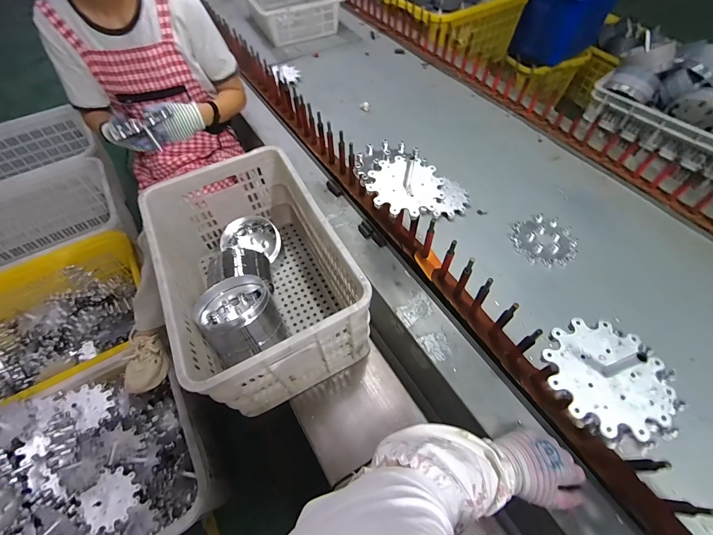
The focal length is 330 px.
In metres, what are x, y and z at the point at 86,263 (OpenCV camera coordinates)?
(-1.202, -0.019, 1.466)

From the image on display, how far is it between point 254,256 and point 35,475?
34.87 inches

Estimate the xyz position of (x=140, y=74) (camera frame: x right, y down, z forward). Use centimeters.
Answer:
(-57.3, -51.0, 87.1)

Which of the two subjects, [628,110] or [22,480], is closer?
[22,480]

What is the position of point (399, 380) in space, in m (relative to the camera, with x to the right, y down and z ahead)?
(0.104, 0.271, 0.790)

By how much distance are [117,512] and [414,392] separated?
2.987 feet

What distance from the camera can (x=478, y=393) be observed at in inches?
23.92

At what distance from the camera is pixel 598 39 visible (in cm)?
200.1

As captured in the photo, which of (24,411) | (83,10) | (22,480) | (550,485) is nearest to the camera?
(550,485)

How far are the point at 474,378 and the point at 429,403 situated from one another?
16.4 cm

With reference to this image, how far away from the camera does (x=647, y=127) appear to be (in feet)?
3.681

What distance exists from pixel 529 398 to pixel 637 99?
1147 mm

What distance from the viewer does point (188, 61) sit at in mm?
879

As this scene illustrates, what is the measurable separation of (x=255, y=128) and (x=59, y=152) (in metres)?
1.909

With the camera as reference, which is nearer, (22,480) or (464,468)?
(464,468)

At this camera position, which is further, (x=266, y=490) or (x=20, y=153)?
(x=20, y=153)

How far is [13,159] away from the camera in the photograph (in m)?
2.025

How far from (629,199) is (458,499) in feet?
2.912

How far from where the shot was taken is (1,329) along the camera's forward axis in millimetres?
1253

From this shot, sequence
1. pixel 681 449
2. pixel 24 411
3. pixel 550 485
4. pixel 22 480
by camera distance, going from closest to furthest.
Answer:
1. pixel 550 485
2. pixel 681 449
3. pixel 22 480
4. pixel 24 411

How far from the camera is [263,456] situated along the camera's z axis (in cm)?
145.0

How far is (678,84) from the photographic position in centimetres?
106.3

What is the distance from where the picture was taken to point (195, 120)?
2.803ft
